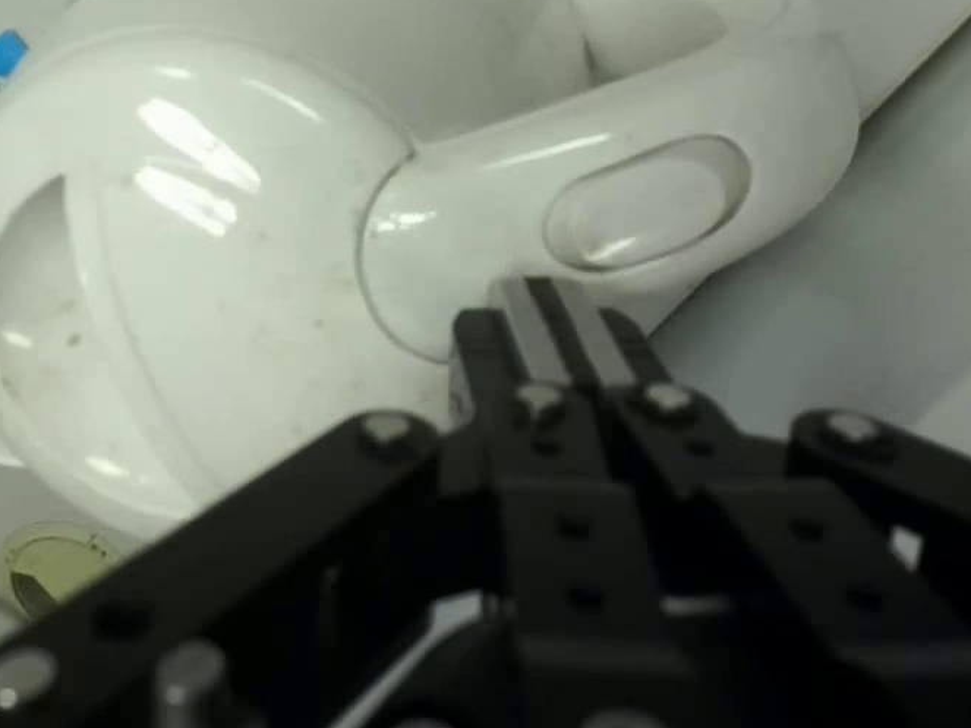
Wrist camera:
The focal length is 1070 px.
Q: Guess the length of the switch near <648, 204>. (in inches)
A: I'd guess 1.4 in.
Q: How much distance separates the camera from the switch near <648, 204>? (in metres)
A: It's about 0.178 m away.
